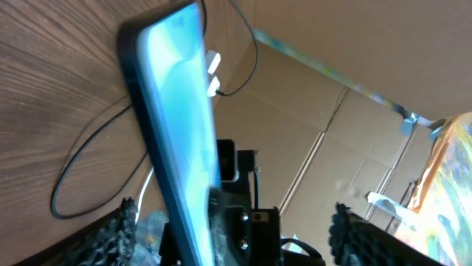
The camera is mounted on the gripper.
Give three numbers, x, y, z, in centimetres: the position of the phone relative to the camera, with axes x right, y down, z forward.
-2.1, -2.5, 6.7

